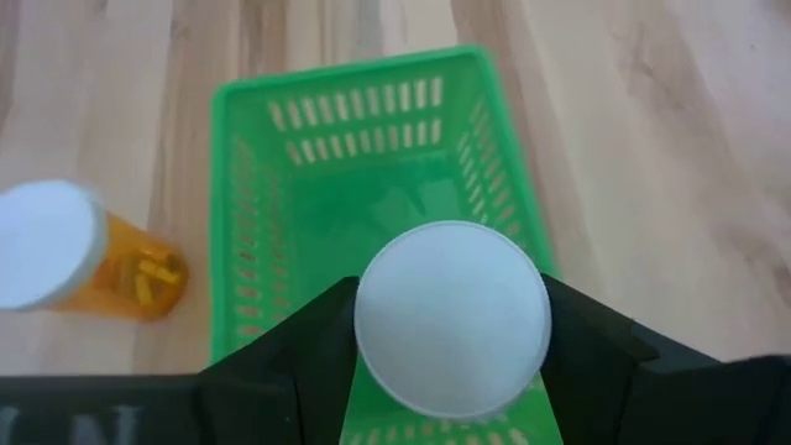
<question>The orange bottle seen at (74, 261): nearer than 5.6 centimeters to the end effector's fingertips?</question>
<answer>no</answer>
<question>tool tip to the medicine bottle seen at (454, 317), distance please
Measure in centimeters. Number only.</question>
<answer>2.4</answer>
